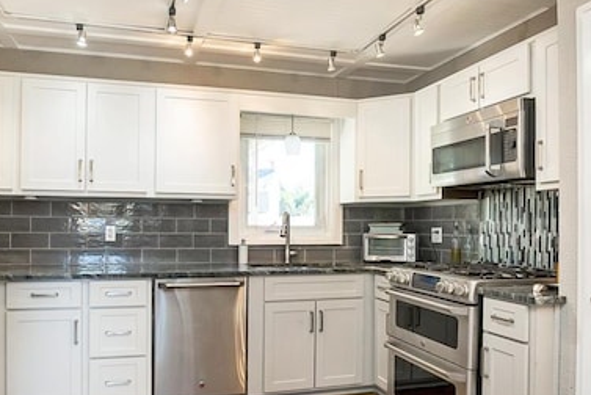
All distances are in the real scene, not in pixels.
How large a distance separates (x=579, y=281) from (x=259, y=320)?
1.93 m

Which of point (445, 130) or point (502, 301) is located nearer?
point (502, 301)

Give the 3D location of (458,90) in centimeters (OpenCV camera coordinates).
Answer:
(103, -68, 334)

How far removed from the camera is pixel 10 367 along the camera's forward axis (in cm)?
290

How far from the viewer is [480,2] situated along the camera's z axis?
2977 millimetres

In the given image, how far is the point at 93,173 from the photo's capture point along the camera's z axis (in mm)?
3400

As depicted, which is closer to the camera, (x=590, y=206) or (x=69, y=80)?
(x=590, y=206)

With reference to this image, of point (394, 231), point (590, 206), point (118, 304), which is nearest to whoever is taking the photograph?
point (590, 206)

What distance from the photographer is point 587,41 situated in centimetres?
219

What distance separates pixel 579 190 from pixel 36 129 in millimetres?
3148

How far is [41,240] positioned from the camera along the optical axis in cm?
354

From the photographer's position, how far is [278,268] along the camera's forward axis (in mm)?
3523

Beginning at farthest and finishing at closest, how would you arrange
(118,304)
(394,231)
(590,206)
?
(394,231) → (118,304) → (590,206)

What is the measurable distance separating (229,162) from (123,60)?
1.13m

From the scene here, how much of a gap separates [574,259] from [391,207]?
2236 mm

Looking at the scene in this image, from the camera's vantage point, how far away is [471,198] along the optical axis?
142 inches

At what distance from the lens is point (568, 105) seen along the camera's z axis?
7.54 feet

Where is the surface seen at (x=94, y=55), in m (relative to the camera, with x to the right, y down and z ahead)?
(-1.49, -1.05, 3.71)

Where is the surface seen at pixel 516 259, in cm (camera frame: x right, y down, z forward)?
(138, 39, 325)

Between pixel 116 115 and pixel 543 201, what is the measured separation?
9.13 ft

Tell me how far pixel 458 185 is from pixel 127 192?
2223 mm

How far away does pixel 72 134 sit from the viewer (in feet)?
11.1
